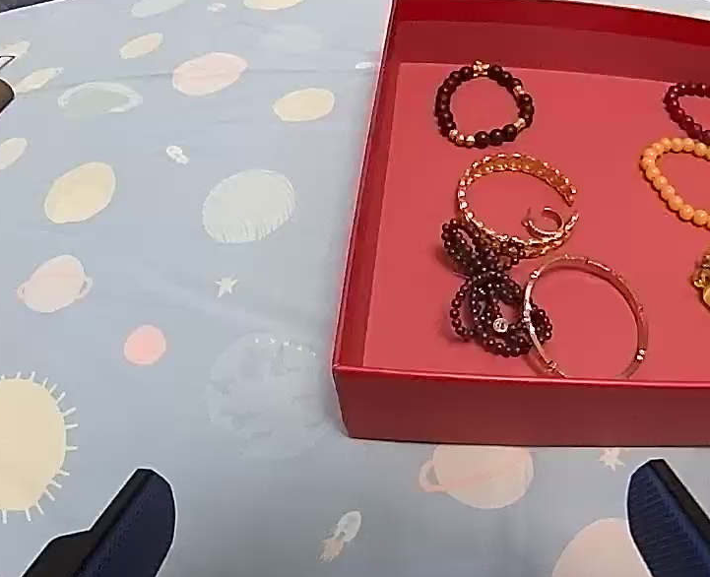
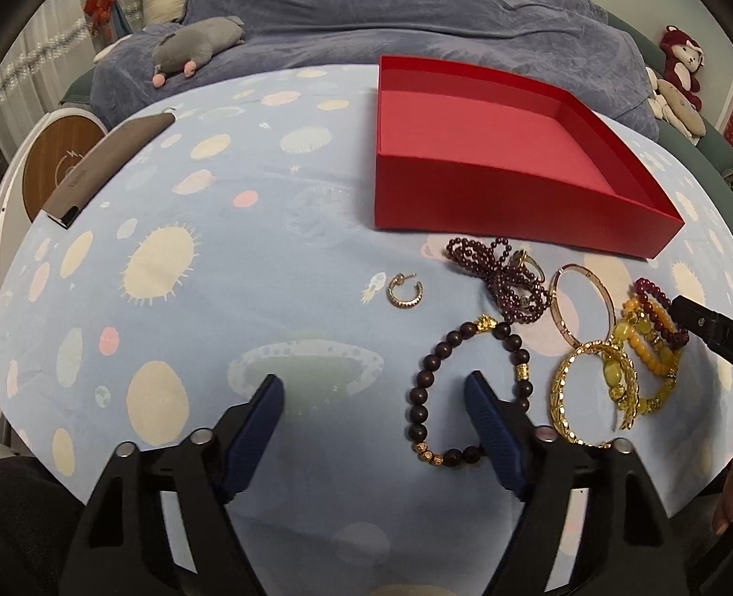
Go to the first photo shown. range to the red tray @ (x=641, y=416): 0.176 metres.
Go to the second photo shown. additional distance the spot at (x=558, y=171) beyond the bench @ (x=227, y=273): 0.051 metres.
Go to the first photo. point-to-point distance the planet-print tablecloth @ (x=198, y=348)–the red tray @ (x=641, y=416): 0.171 metres.
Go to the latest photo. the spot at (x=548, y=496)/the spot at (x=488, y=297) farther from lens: The spot at (x=488, y=297).
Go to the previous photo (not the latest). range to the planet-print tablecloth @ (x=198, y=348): 0.243 metres.
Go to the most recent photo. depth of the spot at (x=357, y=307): 0.145 metres.
